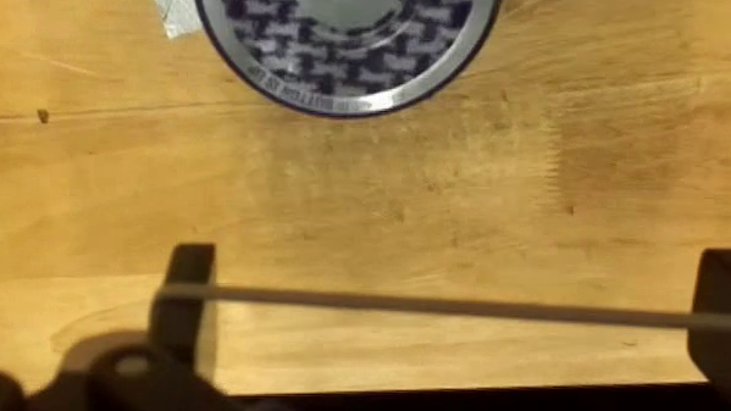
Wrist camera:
what is distance of the spot at pixel (x=592, y=360) to the camera 16.5 inches
In this photo, does the spot at pixel (x=594, y=31) lie less than 30 inches from the point the shot was taken from? True or false? true
what is distance of the spot at pixel (x=194, y=170) to the camera 14.5 inches
Quick one: depth of the spot at pixel (x=707, y=83)? 13.7 inches
How do the spot at pixel (x=615, y=40) and the spot at pixel (x=482, y=384) compare, which is closer to the camera? the spot at pixel (x=615, y=40)
